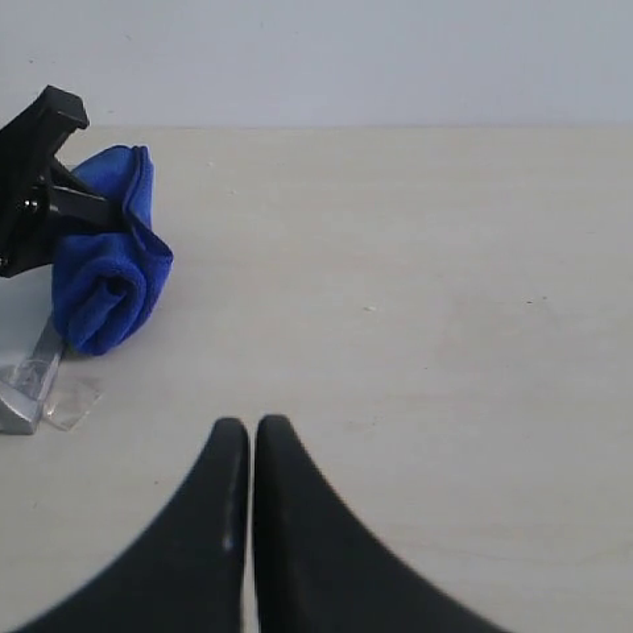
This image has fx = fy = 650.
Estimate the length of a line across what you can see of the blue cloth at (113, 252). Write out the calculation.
True size ≈ 13.2 cm
Edge pixels: (90, 353), (139, 147)
Apparent size = √((139 − 90)² + (353 − 147)²) = 212 px
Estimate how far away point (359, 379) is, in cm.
37.4
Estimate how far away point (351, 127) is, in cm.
67.1
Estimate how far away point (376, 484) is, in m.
0.313
